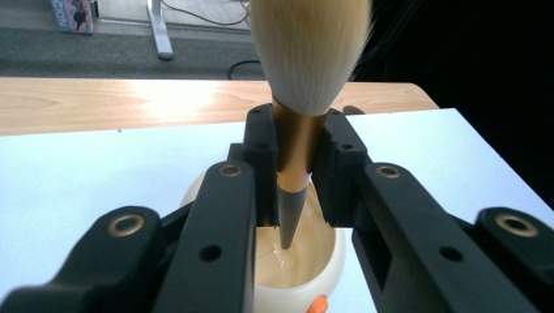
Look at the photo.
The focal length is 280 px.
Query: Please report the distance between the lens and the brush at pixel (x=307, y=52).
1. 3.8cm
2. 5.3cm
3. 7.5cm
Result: 3
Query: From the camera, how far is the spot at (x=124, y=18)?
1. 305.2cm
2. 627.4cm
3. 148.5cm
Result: 3
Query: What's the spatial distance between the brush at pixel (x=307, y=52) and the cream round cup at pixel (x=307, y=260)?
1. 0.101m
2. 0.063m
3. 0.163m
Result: 3
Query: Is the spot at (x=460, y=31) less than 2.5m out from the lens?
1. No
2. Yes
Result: 2
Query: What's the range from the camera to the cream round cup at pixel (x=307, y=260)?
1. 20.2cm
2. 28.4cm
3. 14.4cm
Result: 1
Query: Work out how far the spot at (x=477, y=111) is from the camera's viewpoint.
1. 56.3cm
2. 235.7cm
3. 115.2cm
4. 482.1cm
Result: 3
